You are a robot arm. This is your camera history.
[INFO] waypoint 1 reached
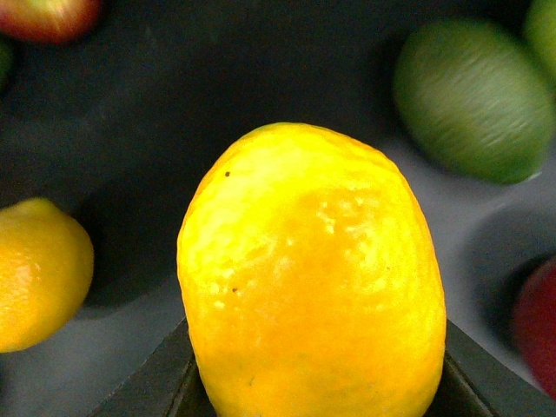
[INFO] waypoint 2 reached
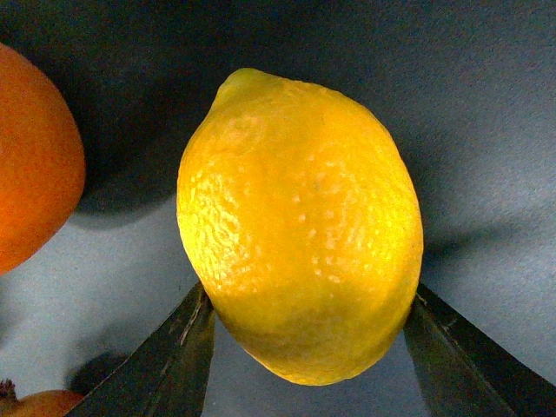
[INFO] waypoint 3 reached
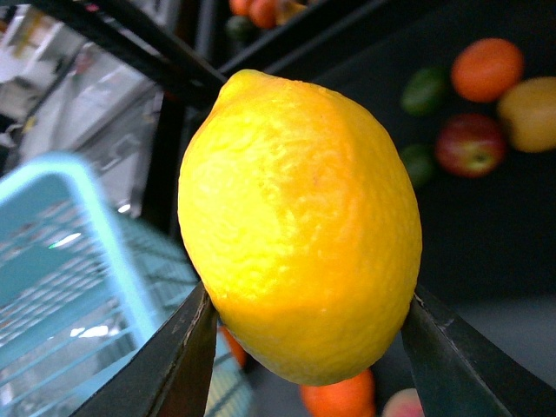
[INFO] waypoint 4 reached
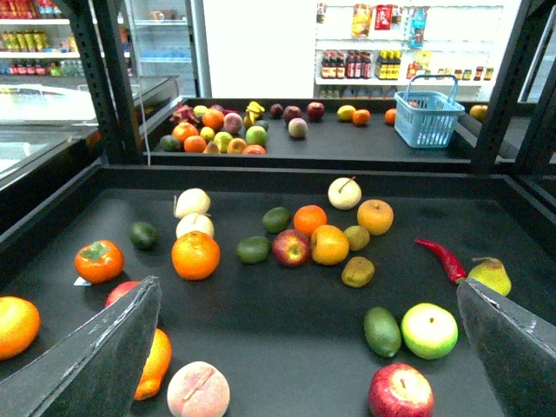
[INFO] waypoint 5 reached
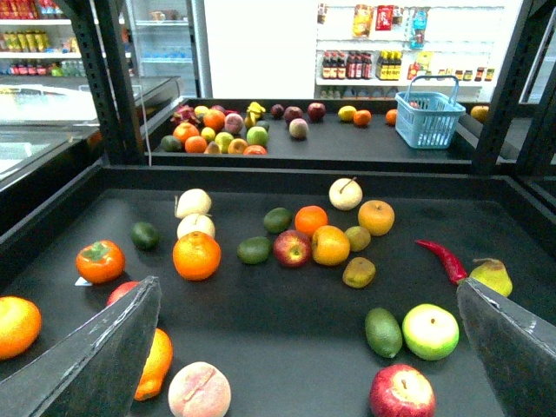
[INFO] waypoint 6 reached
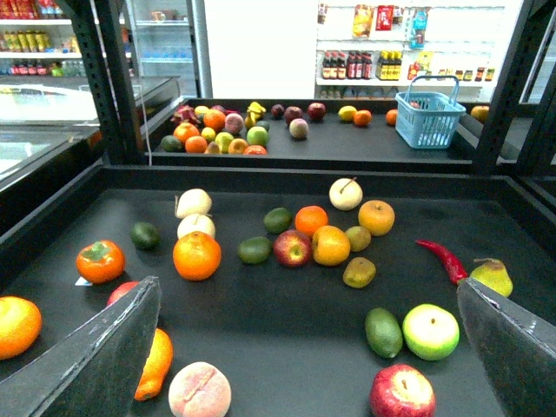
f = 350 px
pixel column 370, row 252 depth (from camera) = 793 mm
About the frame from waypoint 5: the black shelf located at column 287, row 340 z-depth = 593 mm
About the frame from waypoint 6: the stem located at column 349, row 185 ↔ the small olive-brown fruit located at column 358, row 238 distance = 205 mm
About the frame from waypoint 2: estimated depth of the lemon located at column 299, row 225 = 69 mm
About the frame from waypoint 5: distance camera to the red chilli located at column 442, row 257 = 749 mm
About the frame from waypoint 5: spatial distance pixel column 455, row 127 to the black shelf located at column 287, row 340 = 1142 mm
